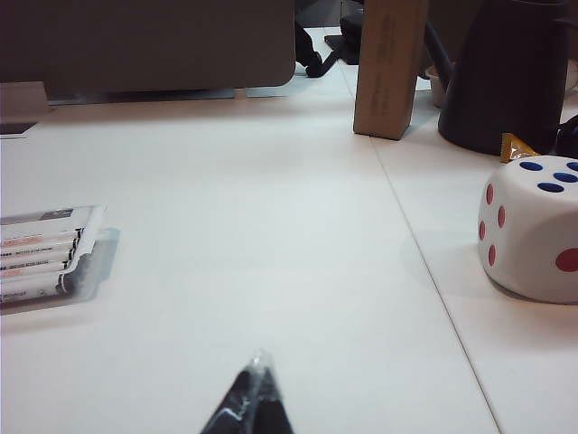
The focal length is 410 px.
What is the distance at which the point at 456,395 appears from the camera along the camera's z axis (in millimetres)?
241

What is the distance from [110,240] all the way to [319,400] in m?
0.249

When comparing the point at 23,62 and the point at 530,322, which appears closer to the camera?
the point at 530,322

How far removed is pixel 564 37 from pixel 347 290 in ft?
1.239

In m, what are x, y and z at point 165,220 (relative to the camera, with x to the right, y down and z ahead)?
(-0.128, 0.004, 0.409)

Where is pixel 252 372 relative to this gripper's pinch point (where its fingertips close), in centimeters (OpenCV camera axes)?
(-1.7, 6.1, 16.3)

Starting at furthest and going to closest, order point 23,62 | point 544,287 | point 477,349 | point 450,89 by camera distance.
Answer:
point 23,62
point 450,89
point 544,287
point 477,349

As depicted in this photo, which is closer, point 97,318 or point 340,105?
point 97,318

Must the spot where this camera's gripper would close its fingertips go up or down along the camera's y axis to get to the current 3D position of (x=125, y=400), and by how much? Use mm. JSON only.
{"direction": "down", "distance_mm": 72}

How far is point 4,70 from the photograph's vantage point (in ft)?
2.244

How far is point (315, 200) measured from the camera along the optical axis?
17.02 inches

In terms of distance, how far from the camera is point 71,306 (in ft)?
1.024

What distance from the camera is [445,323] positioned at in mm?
287

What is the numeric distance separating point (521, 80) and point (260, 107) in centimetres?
39.1

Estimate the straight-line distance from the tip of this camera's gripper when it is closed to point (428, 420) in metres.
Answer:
0.175

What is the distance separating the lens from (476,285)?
0.317 metres

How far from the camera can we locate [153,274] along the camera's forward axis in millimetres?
341

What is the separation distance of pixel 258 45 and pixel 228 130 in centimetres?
16.9

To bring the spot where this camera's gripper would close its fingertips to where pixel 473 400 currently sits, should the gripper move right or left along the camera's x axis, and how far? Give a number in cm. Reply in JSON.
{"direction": "right", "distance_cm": 11.2}

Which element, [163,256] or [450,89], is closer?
[163,256]

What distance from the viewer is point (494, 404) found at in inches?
9.27

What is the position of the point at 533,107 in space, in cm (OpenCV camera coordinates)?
(27.3, -12.4, 47.1)

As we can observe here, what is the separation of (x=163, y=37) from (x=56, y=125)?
0.218m

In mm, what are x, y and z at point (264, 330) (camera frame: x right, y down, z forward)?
(-21, 80, 286)

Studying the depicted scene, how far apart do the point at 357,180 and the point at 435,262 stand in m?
0.155

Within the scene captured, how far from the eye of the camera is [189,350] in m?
0.274

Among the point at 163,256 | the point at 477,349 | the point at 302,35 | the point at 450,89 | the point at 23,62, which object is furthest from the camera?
the point at 302,35
